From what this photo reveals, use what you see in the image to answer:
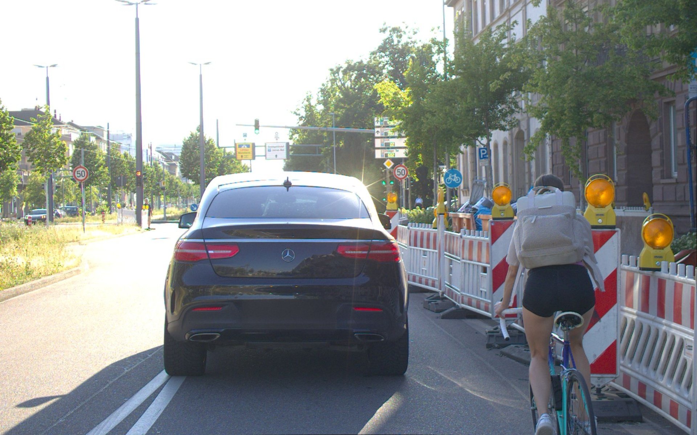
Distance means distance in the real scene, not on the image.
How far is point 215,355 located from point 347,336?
145 cm

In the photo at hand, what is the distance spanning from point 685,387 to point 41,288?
14018 mm

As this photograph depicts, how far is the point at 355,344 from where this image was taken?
373 inches

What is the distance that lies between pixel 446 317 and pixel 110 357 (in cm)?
545

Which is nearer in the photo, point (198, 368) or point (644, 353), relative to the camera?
point (644, 353)

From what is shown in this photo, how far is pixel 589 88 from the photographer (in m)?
23.9

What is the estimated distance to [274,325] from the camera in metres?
9.36

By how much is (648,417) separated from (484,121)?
92.0ft

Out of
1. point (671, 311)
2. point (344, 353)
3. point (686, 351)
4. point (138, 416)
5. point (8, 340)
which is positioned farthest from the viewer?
point (8, 340)

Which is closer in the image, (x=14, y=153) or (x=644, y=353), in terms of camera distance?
(x=644, y=353)

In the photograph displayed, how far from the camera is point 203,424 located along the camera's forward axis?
27.1ft

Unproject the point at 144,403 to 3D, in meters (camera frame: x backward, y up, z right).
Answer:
(-9.20, -1.40, -1.49)

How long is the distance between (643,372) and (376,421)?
189cm

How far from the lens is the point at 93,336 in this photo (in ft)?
44.5

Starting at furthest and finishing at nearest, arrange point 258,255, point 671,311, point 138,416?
1. point 258,255
2. point 138,416
3. point 671,311

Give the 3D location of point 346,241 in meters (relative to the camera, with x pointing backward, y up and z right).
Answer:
(-9.45, -0.22, 0.01)

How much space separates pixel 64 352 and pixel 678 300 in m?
6.58

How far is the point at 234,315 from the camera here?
922 centimetres

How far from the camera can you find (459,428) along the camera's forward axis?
27.2 ft

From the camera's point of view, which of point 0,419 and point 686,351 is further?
point 0,419

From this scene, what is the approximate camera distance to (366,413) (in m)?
8.86

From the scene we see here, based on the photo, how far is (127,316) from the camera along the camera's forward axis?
1593 cm

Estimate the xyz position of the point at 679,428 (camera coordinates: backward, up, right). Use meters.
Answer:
(-8.14, -1.40, 2.18)
